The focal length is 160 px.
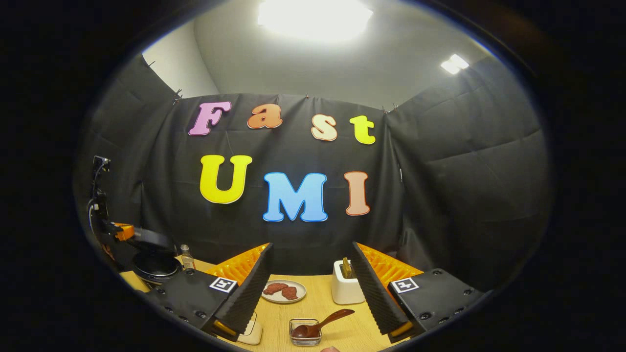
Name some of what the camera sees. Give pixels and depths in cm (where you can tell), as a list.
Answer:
- dark rice cooker [157, 267]
- wooden spoon [325, 320]
- wooden table [337, 337]
- white toaster [346, 288]: 38.0 cm
- small bottle [186, 254]
- wire chopstick holder [304, 335]

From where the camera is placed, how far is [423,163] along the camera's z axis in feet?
2.58

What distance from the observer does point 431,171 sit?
28.36 inches

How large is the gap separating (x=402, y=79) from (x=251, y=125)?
242.7 cm

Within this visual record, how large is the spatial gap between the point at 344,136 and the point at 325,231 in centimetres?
71.8

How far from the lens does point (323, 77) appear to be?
78.71 inches

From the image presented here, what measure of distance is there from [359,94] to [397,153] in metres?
1.91

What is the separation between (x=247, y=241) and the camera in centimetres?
71.5

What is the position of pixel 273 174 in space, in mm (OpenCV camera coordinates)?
(-222, -33, 841)

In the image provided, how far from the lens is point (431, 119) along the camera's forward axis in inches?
29.78

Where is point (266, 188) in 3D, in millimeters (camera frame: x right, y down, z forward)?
(-254, 58, 816)

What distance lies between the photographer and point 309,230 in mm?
792

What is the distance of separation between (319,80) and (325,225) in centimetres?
246.5

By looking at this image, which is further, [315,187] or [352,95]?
[352,95]

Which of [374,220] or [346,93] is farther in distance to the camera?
[346,93]

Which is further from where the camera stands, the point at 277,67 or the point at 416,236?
the point at 277,67

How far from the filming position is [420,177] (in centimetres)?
82.1

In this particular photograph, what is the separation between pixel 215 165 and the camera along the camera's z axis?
30.55 inches
